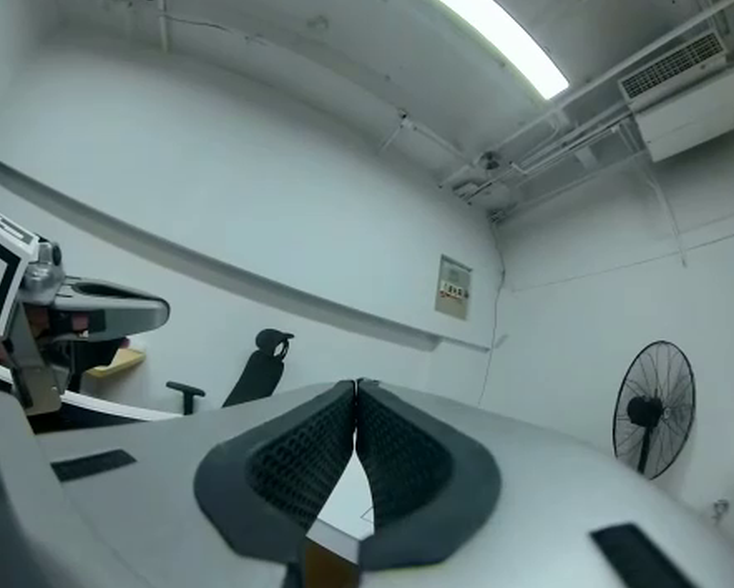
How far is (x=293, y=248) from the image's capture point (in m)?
1.755

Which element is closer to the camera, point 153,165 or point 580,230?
point 153,165

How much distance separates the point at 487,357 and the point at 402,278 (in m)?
1.400

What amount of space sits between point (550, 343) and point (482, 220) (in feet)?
5.174

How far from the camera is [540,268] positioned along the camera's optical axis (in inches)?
92.38

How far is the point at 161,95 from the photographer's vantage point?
1262 mm

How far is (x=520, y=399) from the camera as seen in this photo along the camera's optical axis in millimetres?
2199

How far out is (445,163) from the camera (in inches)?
90.89

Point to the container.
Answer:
(324, 580)

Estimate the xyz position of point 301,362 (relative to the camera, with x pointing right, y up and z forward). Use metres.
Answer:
(-0.493, -0.531, 1.871)

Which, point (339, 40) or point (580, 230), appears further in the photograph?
point (580, 230)

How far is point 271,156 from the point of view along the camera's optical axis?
1.697 metres

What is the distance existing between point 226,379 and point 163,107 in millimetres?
2165

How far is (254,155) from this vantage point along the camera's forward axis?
163.7 centimetres

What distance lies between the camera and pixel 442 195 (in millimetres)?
2509

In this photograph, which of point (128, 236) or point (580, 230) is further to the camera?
point (580, 230)

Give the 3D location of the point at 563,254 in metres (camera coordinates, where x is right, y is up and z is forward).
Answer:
(1.974, 0.325, 2.121)

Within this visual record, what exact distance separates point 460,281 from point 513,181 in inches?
48.81
